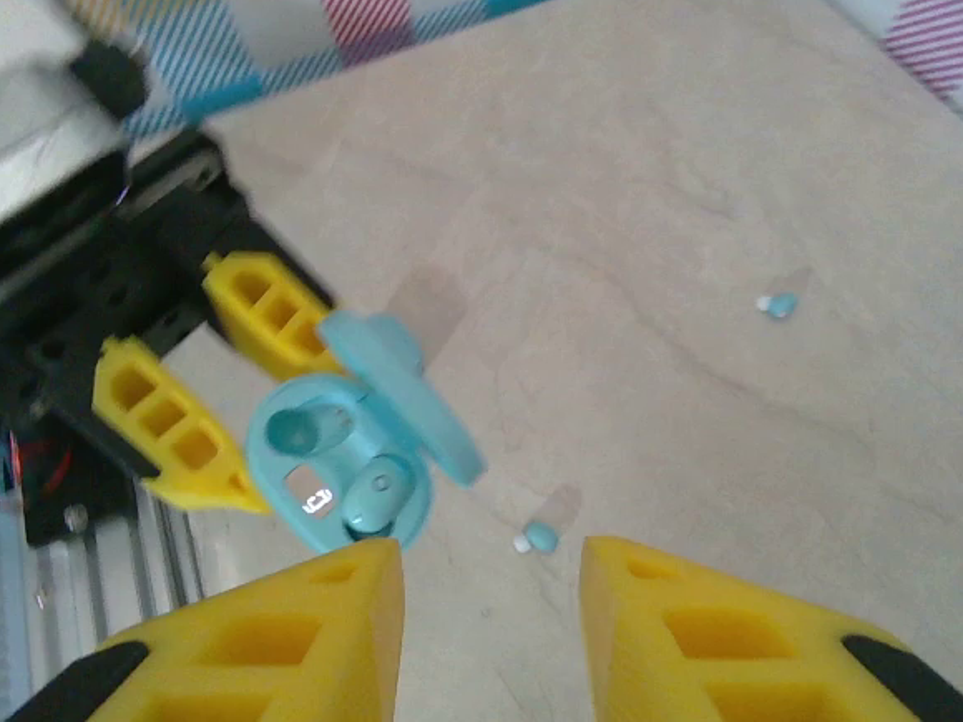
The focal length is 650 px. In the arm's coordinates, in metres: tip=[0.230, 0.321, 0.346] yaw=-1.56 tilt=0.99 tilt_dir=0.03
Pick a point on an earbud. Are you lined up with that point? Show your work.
Earbud: at (376, 498)
Spot straight below the gripper: (506, 674)
Gap right in the picture ≈ -0.033 m
Gap up in the picture ≈ 0.033 m
Picture right, in the arm's axes = (cos(yaw), sin(yaw)) = (cos(-1.56), sin(-1.56)) = (0.011, -1.000)
Picture up, in the arm's axes = (-sin(yaw), cos(yaw)) = (1.000, 0.011)
Move = gap right × picture right + gap up × picture up = -0.033 × (0.011, -1.000) + 0.033 × (1.000, 0.011) = (0.033, 0.033) m
New position = tip + move = (0.230, 0.321) + (0.033, 0.033) = (0.263, 0.354) m
Distance to move = √(0.033² + 0.033²) = 0.047 m
Lined up (within 0.02 m)? 0.047 ≥ 0.02, so no
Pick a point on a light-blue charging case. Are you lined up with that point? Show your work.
Light-blue charging case: at (324, 424)
Spot straight below the gripper: (506, 674)
Gap right in the picture ≈ -0.050 m
Gap up in the picture ≈ 0.056 m
Picture right, in the arm's axes = (cos(yaw), sin(yaw)) = (cos(-1.56), sin(-1.56)) = (0.011, -1.000)
Picture up, in the arm's axes = (-sin(yaw), cos(yaw)) = (1.000, 0.011)
Move = gap right × picture right + gap up × picture up = -0.050 × (0.011, -1.000) + 0.056 × (1.000, 0.011) = (0.055, 0.051) m
New position = tip + move = (0.230, 0.321) + (0.055, 0.051) = (0.285, 0.372) m
Distance to move = √(0.055² + 0.051²) = 0.075 m
Lined up (within 0.02 m)? 0.075 ≥ 0.02, so no
